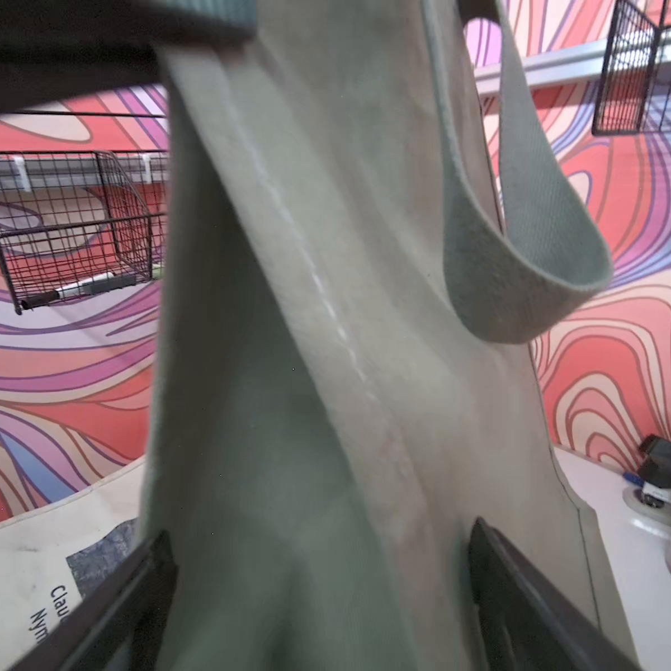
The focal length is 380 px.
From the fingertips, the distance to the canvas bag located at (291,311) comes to 0.061m.
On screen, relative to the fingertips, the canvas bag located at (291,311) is higher.
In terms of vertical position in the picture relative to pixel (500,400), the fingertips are further down.
